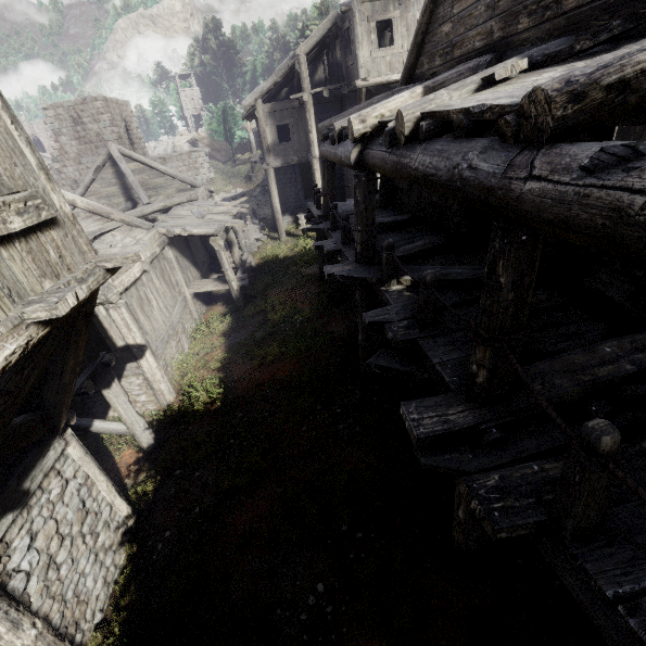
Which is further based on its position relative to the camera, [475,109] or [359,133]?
[359,133]

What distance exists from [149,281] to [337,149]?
8.26m

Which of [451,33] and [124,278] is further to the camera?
[124,278]

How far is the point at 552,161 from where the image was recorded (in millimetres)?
2302

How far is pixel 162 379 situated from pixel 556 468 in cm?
1095

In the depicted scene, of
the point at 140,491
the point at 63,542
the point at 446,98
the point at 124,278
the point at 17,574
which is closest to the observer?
the point at 446,98

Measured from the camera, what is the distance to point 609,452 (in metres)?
2.15

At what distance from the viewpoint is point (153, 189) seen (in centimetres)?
2121

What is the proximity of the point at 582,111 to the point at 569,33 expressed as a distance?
334 cm

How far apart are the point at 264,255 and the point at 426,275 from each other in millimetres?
17332

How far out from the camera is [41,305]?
3.31m

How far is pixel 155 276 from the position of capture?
42.1 ft

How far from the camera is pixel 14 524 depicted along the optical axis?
16.8 ft

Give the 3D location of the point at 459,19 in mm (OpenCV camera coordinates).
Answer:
(2624, -5853, 6558)

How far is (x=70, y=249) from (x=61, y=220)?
1.16 feet

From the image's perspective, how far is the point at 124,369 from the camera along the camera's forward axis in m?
10.9

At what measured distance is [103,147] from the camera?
2610 cm

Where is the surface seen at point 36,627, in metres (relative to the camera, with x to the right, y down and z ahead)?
(-4.04, 4.27, 4.97)

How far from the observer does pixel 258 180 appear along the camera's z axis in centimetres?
3468

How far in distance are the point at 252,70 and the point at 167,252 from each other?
68.7 metres

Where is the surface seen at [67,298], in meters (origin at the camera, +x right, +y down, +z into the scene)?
(-2.55, -0.25, 3.44)

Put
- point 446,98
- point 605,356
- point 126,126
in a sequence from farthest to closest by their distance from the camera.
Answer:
point 126,126 → point 446,98 → point 605,356

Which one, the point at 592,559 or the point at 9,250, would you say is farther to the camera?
the point at 9,250
